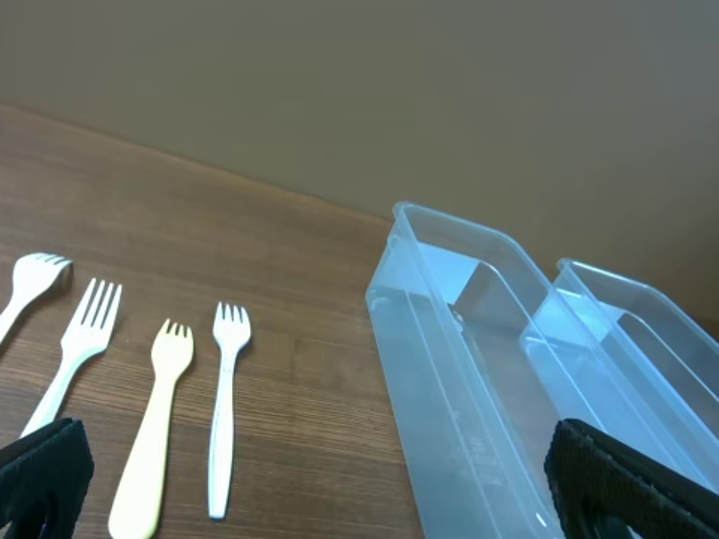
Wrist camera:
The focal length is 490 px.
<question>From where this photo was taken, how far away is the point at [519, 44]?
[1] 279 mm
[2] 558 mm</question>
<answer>2</answer>
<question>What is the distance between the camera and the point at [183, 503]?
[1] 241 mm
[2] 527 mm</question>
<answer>1</answer>
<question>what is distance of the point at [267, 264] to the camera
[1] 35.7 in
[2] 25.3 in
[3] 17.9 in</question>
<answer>3</answer>
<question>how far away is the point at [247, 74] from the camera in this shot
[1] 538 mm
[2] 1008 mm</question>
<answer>1</answer>
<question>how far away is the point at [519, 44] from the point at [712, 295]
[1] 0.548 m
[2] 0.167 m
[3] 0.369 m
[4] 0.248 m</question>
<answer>1</answer>
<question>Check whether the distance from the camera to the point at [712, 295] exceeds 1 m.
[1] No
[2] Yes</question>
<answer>1</answer>
